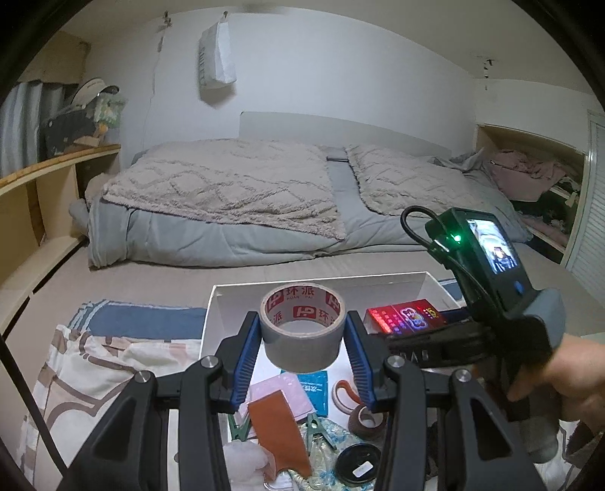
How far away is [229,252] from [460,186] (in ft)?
3.137

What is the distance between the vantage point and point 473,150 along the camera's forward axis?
1049 millimetres

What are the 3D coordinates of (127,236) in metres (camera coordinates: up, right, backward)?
(0.056, -0.427, -0.458)

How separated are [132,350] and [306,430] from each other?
0.252 meters

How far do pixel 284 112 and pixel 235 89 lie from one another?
0.770 ft

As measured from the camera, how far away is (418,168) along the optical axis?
78.2cm

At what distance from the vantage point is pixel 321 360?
4.24 inches

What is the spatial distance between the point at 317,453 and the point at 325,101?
1095 mm

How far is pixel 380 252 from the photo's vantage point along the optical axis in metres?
0.680

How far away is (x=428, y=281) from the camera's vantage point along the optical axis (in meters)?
0.311

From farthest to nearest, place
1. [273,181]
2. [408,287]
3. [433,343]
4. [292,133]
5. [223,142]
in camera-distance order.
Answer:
1. [292,133]
2. [223,142]
3. [273,181]
4. [408,287]
5. [433,343]

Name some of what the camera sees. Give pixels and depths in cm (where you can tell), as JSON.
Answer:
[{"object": "small brown tape roll", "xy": [369, 417], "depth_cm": 20.6}, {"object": "wooden shelf", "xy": [45, 178]}, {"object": "blue packet", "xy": [314, 389], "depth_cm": 25.4}, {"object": "patterned cloth", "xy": [98, 374]}, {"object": "grey tape roll", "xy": [303, 342], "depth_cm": 9.9}, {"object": "black round lid", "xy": [357, 465]}]

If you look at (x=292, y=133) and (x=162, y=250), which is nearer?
(x=162, y=250)

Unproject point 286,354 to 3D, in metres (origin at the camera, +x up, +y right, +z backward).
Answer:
(-0.046, -0.006, -0.105)

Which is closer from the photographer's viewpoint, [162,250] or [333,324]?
[333,324]

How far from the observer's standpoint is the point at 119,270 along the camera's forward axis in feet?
1.508

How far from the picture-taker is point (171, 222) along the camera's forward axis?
504 mm

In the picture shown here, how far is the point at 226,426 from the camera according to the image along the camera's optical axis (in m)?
0.201
